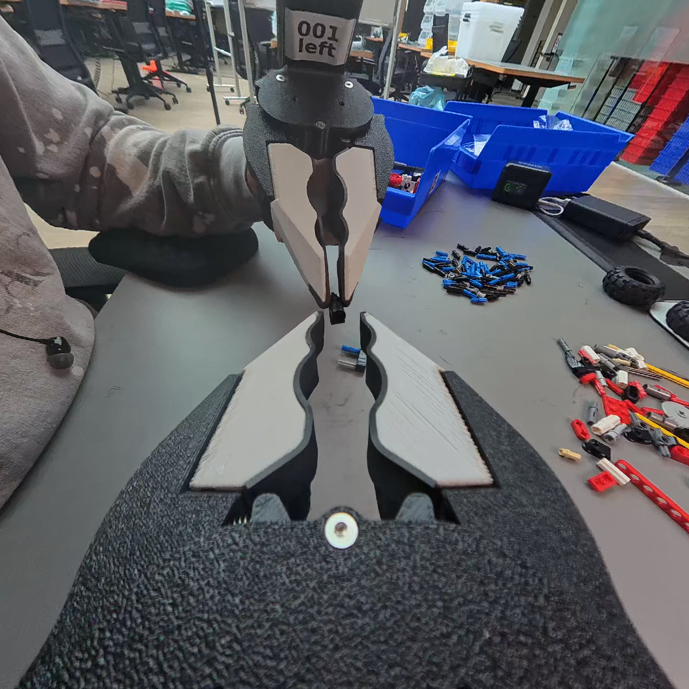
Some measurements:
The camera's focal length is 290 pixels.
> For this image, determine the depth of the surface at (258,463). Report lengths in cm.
6.7 cm
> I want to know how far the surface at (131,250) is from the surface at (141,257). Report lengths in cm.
1.9 cm
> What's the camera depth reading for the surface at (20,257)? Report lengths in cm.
19.5 cm
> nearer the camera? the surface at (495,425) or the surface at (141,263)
the surface at (495,425)
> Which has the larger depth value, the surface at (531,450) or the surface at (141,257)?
the surface at (141,257)
